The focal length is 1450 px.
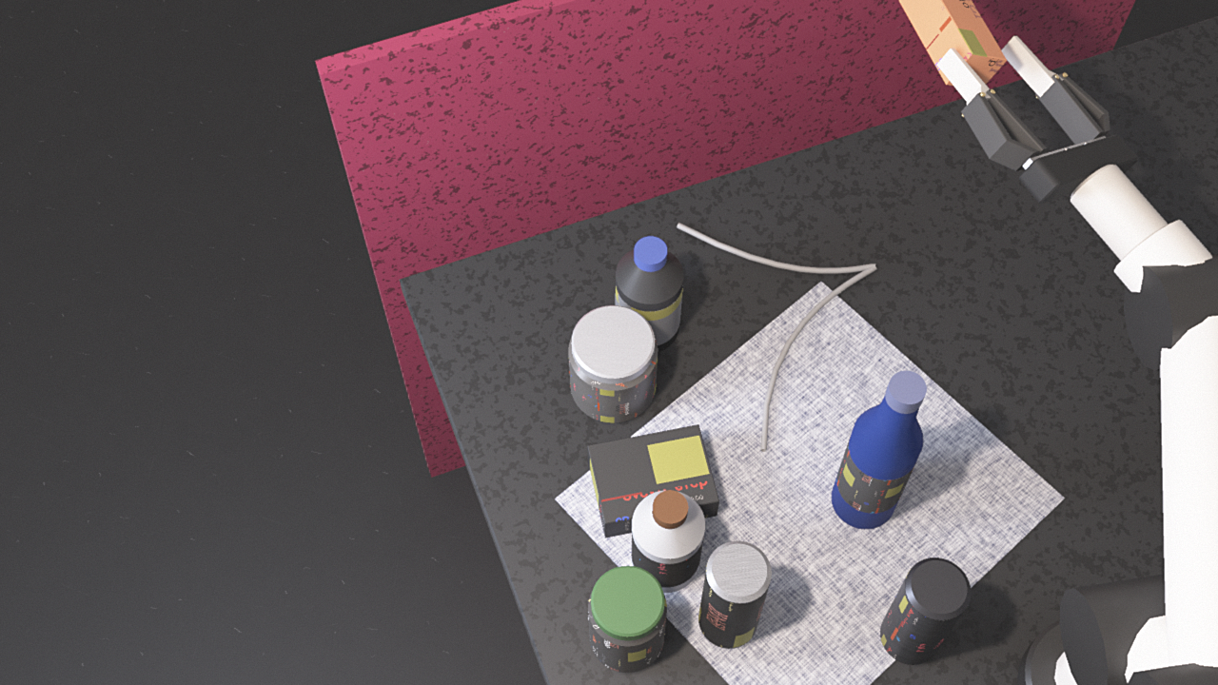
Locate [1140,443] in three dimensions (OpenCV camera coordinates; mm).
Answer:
(505, 96, 1378)

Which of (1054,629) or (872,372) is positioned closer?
(1054,629)

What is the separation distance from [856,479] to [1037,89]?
39.8 centimetres

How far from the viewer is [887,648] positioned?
4.167 ft

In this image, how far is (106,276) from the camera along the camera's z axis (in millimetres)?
2512

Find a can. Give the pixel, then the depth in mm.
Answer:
(734, 594), 1166 mm

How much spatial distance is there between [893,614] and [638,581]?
0.218 m

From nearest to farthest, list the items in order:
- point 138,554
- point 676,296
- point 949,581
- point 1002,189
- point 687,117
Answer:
1. point 949,581
2. point 676,296
3. point 1002,189
4. point 687,117
5. point 138,554

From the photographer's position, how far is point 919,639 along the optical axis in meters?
1.209

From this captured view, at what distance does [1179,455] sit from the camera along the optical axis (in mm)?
1114

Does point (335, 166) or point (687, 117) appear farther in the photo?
point (335, 166)

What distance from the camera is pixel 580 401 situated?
1374 mm

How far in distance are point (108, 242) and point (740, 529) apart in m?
1.608

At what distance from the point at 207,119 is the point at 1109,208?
1880 millimetres

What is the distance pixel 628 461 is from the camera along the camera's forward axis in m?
1.328

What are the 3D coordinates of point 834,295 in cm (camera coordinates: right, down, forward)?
(22.5, -4.7, 144.9)

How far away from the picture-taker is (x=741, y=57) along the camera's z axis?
168.0 cm

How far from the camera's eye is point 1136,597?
109.8 cm

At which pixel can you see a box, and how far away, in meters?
(649, 474), 1.322 meters
